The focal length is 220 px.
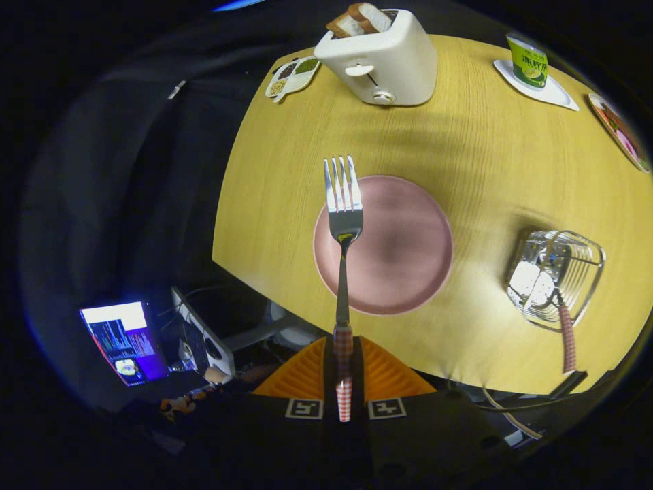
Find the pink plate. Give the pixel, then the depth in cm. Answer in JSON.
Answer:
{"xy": [404, 255], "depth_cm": 29.6}

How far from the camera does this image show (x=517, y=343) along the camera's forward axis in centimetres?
19.7

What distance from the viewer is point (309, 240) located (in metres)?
0.401

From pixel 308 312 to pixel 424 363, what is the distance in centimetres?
24.2

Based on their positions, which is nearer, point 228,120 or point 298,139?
point 298,139

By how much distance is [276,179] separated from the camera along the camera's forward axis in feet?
1.446

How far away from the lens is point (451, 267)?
0.245 meters

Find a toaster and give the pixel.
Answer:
[380,64]

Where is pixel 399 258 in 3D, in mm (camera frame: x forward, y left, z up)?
(301, -102, -22)

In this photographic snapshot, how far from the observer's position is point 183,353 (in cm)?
91.4

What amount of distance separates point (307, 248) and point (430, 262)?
21.9 cm

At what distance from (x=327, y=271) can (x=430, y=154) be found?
0.854 feet

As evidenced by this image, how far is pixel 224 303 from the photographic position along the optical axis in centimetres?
112.4

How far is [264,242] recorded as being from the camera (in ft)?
1.550

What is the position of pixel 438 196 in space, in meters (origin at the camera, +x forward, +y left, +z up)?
(0.268, -0.149, 0.077)

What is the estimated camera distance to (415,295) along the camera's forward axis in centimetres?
28.6

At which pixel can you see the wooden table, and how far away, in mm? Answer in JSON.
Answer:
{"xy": [490, 169], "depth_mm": 219}

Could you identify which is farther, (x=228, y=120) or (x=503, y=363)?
(x=228, y=120)

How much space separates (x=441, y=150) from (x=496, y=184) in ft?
0.307

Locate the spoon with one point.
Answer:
(568, 340)

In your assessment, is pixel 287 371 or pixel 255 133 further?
pixel 255 133
